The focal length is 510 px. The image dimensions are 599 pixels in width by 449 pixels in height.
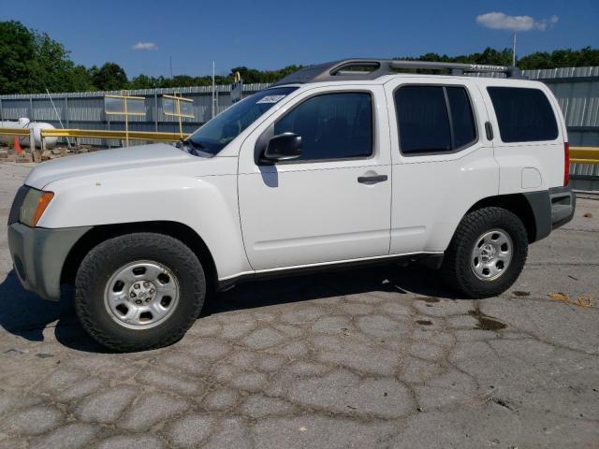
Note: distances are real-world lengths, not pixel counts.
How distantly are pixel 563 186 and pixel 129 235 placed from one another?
3858 mm

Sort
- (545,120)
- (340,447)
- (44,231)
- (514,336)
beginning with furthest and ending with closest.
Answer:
(545,120), (514,336), (44,231), (340,447)

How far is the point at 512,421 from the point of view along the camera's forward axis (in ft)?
8.83

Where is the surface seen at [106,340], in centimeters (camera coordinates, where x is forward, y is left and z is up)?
(335, 128, -77)

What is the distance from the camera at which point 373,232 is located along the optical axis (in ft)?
13.1

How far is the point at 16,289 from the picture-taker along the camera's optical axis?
4660mm

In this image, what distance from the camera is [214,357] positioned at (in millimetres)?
3406

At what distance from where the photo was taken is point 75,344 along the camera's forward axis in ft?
11.8

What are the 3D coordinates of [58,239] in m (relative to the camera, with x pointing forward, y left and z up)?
(3.16, 1.51, -0.10)

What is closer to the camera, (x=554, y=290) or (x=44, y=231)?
(x=44, y=231)

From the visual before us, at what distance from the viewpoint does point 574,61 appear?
46.8m

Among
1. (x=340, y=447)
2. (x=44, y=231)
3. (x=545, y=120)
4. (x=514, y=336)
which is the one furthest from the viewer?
(x=545, y=120)

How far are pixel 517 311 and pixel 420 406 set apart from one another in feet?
6.09

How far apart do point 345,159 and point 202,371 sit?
5.99 ft

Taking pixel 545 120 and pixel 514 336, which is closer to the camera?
pixel 514 336

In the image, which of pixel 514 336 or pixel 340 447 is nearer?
pixel 340 447

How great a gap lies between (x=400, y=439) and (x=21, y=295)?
3618 mm

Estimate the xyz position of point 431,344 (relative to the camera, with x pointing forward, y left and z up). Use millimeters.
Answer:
(3607, -944, -857)

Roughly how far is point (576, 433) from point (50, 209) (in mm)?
3251

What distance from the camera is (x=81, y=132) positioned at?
56.6 ft

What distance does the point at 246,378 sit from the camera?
3133 millimetres

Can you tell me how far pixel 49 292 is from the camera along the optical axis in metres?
3.25

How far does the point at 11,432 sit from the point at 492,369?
2.79 meters
